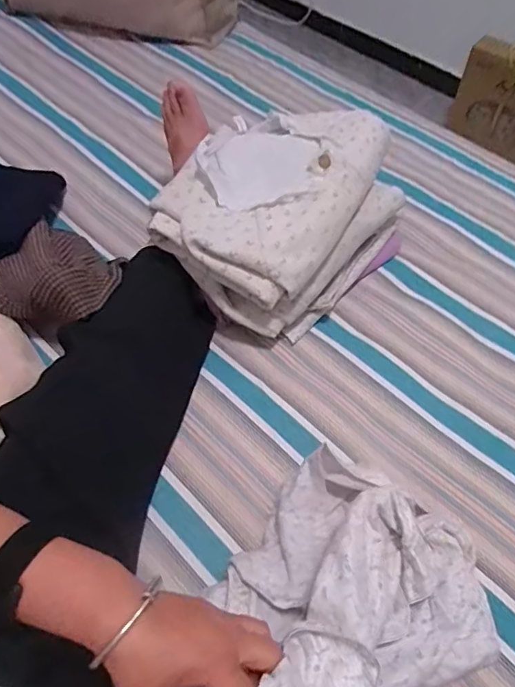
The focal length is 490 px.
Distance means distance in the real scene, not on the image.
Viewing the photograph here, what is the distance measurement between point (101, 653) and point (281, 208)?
540mm

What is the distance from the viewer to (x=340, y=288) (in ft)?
2.428

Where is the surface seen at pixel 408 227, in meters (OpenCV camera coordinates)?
(0.249, -0.189, 0.817)

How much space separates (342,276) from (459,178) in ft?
1.238

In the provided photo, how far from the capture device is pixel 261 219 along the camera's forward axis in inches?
25.79

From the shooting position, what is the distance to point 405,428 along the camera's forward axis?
0.619 meters

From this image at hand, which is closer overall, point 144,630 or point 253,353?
point 144,630

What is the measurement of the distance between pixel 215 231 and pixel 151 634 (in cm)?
45.8

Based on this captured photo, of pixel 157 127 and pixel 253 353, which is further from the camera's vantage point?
pixel 157 127

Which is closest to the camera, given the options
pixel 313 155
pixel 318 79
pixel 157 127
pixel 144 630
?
pixel 144 630

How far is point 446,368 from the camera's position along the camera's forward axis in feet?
2.223

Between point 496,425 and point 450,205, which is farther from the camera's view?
point 450,205

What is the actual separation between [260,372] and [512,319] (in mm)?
402

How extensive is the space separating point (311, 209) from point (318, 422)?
28.1cm

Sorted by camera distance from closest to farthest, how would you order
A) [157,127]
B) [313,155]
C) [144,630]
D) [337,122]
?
[144,630]
[313,155]
[337,122]
[157,127]

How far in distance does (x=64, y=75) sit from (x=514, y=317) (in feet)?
3.699

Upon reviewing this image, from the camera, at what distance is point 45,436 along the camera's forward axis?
54.7cm

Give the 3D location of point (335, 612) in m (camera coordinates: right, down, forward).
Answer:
(0.064, 0.221, 0.382)

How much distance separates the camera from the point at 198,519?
1.832 ft

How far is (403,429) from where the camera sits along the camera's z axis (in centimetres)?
61.8

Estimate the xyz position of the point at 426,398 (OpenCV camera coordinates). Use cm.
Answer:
(23.0, 7.6, 65.1)

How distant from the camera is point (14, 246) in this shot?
0.724 meters

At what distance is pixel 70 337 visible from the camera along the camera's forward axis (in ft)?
2.018
